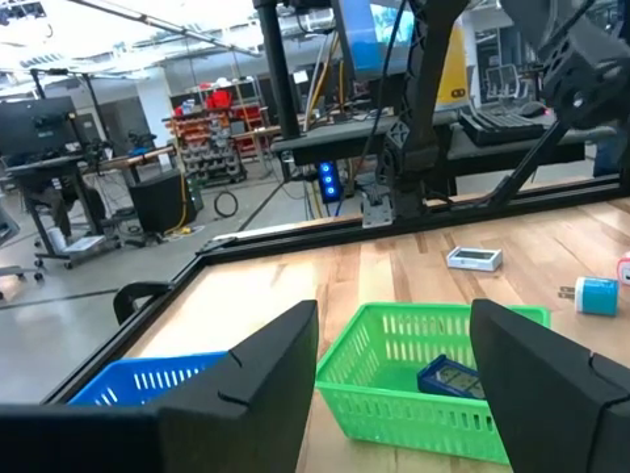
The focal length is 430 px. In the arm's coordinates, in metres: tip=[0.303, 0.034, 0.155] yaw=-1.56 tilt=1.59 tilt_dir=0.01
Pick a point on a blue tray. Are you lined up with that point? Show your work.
Blue tray: at (134, 380)
Where the gripper would land if it went straight down: below the picture
Gap right in the picture ≈ -0.223 m
Gap up in the picture ≈ 0.195 m
Picture right, in the arm's axes = (cos(yaw), sin(yaw)) = (cos(-1.56), sin(-1.56)) = (0.011, -1.000)
Picture up, in the arm's axes = (-sin(yaw), cos(yaw)) = (1.000, 0.011)
Move = gap right × picture right + gap up × picture up = -0.223 × (0.011, -1.000) + 0.195 × (1.000, 0.011) = (0.193, 0.225) m
New position = tip + move = (0.303, 0.034) + (0.193, 0.225) = (0.496, 0.259) m
Length of the move = √(0.193² + 0.225²) = 0.296 m
Lined up (within 0.02 m)? 0.296 ≥ 0.02, so no
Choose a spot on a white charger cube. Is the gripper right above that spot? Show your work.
White charger cube: at (466, 258)
Where the gripper would land if it went straight down: below the picture
Gap right in the picture ≈ 0.097 m
Gap up in the picture ≈ 0.406 m
Picture right, in the arm's axes = (cos(yaw), sin(yaw)) = (cos(-1.56), sin(-1.56)) = (0.011, -1.000)
Picture up, in the arm's axes = (-sin(yaw), cos(yaw)) = (1.000, 0.011)
Move = gap right × picture right + gap up × picture up = 0.097 × (0.011, -1.000) + 0.406 × (1.000, 0.011) = (0.407, -0.093) m
New position = tip + move = (0.303, 0.034) + (0.407, -0.093) = (0.710, -0.059) m
Length of the move = √(0.407² + (-0.093)²) = 0.417 m
Lined up (within 0.02 m)? 0.417 ≥ 0.02, so no
